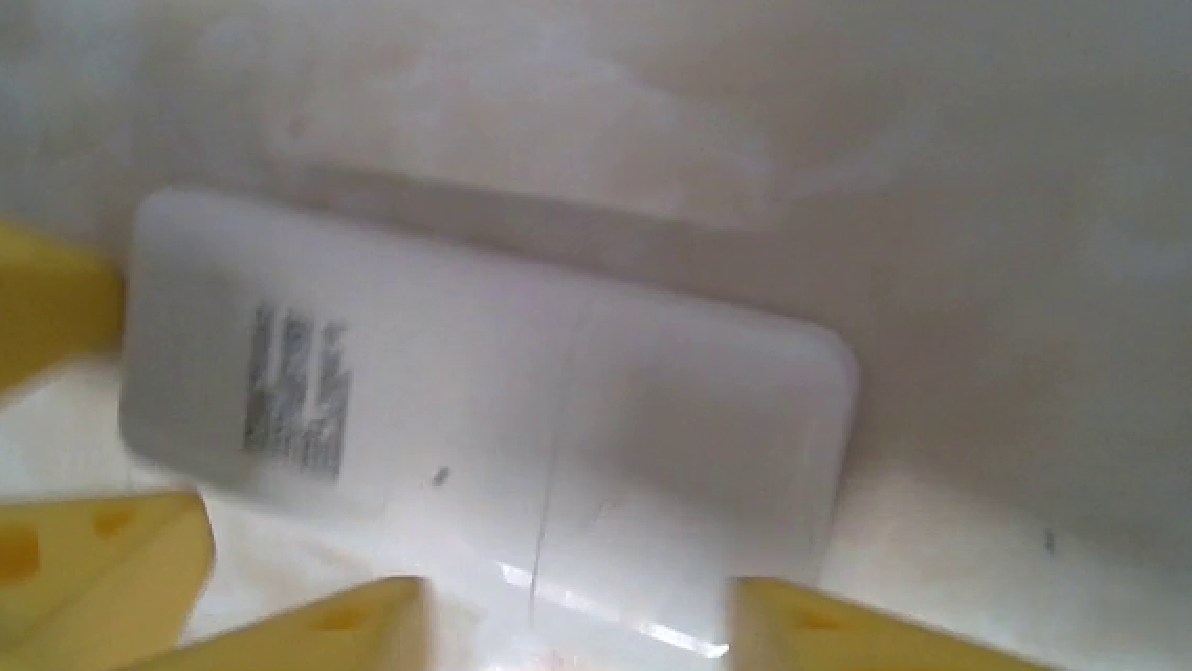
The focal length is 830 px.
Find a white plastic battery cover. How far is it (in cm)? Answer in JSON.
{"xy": [570, 445], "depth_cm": 11.3}
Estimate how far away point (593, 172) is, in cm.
12.8
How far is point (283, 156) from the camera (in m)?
0.15
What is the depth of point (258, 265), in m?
0.14
